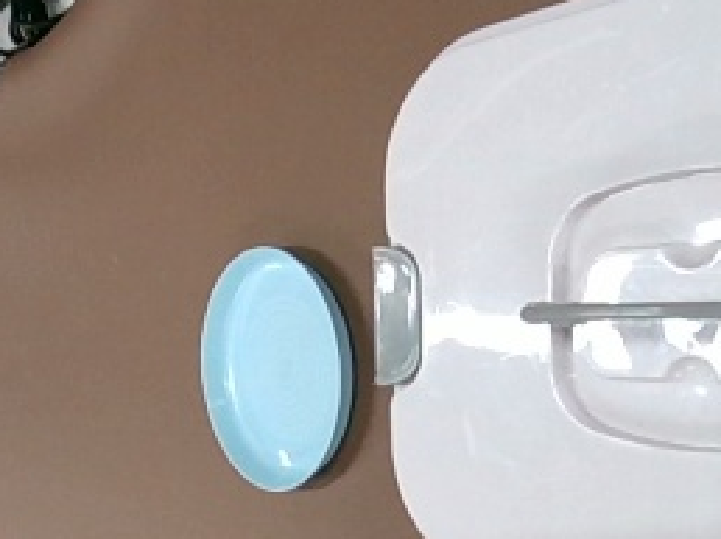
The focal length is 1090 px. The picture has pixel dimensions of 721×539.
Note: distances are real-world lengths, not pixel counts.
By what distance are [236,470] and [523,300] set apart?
0.48m

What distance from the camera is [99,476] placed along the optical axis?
1.06 m

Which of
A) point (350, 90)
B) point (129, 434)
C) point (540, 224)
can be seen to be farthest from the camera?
point (129, 434)

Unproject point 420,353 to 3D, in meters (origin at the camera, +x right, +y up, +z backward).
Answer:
(0.027, -0.038, -0.484)

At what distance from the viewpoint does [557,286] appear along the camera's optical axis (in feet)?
1.40

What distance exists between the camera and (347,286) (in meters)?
0.76

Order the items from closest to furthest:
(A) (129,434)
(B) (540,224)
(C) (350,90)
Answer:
(B) (540,224)
(C) (350,90)
(A) (129,434)

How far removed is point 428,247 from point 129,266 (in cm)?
57.2

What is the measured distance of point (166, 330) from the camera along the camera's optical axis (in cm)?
94.7

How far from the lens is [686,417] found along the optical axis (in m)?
0.38

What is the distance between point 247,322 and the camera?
0.83m

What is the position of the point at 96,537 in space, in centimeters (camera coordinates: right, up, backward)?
(-26.8, -27.1, -106.6)

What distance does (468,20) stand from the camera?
673mm

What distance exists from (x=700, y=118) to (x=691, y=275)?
5.3 cm

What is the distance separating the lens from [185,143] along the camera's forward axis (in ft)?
3.01

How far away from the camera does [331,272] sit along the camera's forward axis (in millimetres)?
771

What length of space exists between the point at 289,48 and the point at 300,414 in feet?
0.87

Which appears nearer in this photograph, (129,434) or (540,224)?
(540,224)

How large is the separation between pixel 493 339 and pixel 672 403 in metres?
0.09

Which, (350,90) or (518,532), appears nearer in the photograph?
(518,532)

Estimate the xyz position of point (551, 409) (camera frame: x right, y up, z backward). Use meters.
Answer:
(0.076, -0.056, -0.429)

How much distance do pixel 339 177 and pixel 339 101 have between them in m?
0.05
